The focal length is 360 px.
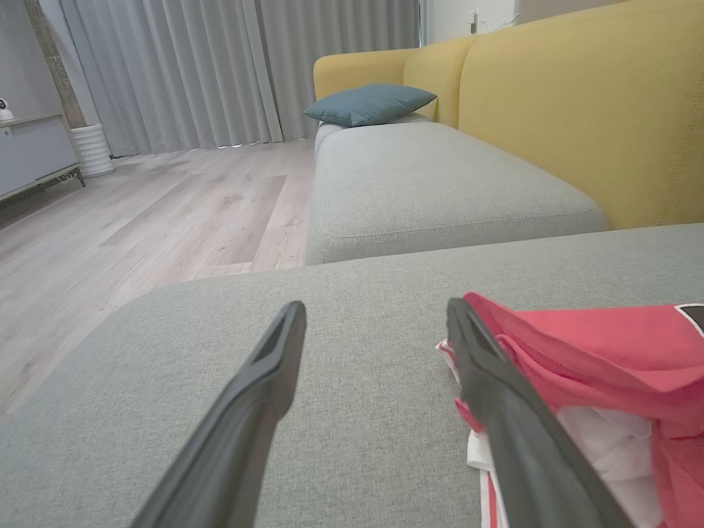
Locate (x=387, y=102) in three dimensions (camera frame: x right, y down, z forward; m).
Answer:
(0.163, -0.729, 1.633)

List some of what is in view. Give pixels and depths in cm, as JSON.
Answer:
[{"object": "teal cushion", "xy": [369, 103], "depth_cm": 162.1}, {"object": "yellow stitched backrest", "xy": [639, 109], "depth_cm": 58.8}, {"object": "jersey", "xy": [639, 353], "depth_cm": 18.6}]

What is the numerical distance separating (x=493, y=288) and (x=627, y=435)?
183 mm

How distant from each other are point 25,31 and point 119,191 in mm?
1375

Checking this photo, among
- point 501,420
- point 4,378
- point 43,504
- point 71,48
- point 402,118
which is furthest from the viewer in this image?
point 71,48

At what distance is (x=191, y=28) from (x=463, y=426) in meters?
3.990

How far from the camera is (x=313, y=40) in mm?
3315

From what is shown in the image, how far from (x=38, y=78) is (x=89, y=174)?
2.415ft

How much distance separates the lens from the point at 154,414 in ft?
0.875

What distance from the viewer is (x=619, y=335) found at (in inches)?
7.87

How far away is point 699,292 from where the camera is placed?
0.979ft

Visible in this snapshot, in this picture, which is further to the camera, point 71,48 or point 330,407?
point 71,48

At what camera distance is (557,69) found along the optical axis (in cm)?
81.3

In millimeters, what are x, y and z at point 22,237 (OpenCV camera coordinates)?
(-1643, -133, 1833)

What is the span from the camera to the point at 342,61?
263.9 cm

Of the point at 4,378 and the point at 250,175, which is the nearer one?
the point at 4,378

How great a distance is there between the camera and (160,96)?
3.483 meters

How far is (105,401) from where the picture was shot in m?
0.289
